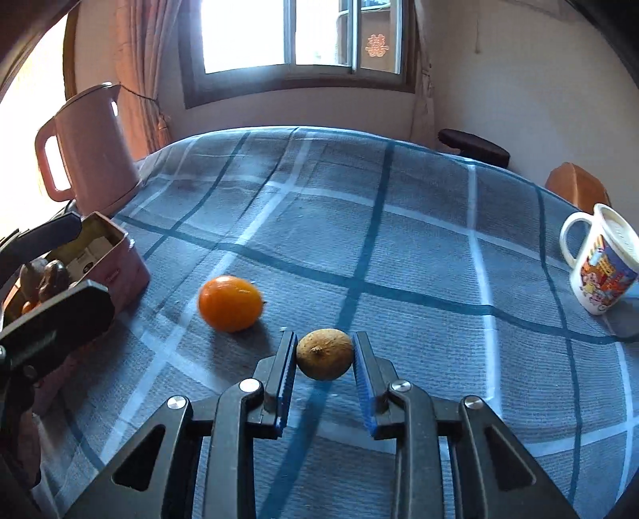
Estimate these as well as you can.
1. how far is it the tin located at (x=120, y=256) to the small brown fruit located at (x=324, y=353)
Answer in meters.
I get 0.174 m.
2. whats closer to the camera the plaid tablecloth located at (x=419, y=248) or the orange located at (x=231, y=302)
Going with the orange.
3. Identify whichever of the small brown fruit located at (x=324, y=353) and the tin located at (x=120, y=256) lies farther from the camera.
The tin, I'd say.
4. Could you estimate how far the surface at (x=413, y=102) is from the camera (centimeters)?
Depth: 166.6 cm.
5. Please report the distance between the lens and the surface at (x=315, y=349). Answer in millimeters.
Roughly 103 mm from the viewpoint.
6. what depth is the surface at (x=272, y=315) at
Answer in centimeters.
16.0 cm, roughly.
